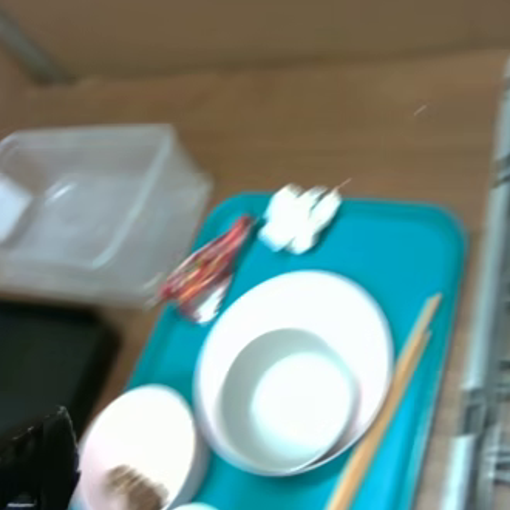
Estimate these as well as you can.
**State whether the bowl seen at (289, 391) appears left or right of the gripper.**
left

**The bowl seen at (289, 391): still ahead of the fingertips after they advance 400 millimeters in the direction they face? Answer yes or no.**
No.

